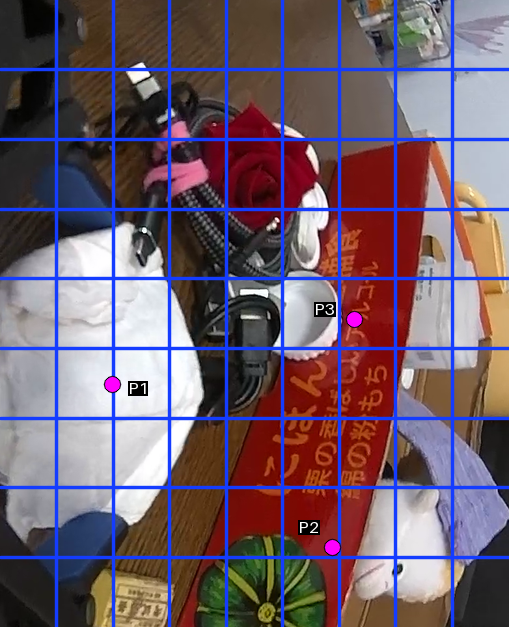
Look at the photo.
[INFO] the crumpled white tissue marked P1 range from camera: 0.12 m.
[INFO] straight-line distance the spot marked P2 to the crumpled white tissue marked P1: 0.10 m.
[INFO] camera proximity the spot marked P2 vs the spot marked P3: The spot marked P2.
